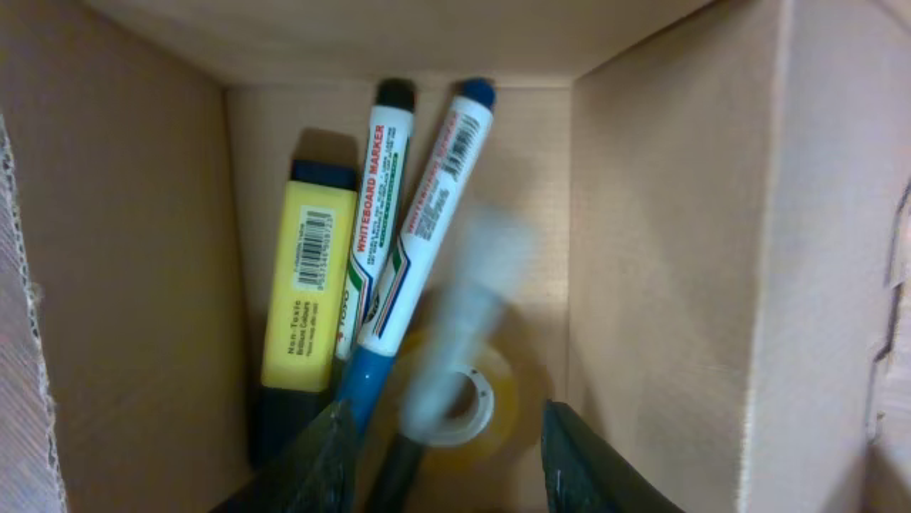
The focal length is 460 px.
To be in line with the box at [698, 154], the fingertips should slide 6 cm right.
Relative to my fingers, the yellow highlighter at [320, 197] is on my left.
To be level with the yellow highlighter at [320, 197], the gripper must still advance 8 cm.
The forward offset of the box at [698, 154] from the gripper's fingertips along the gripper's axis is 4 cm.
